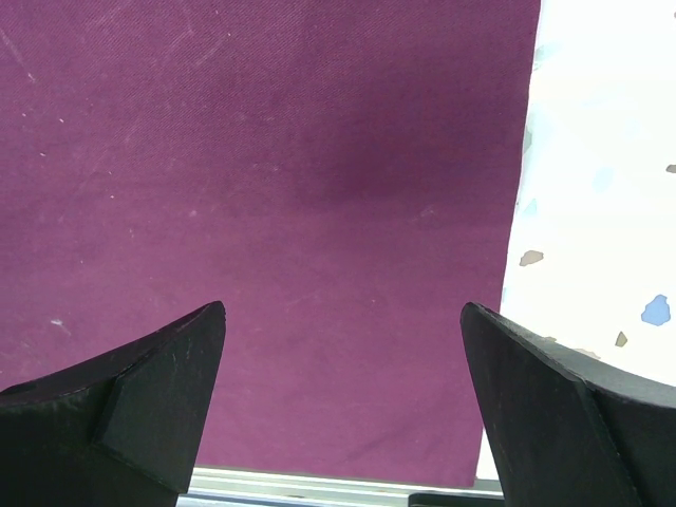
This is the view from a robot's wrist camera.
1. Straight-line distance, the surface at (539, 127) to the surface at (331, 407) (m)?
0.216m
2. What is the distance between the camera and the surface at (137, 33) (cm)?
14.5cm
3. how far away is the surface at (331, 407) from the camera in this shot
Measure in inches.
11.1in
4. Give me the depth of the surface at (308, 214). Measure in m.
0.185m
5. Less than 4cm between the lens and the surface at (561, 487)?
No
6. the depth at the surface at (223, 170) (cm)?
17.6cm
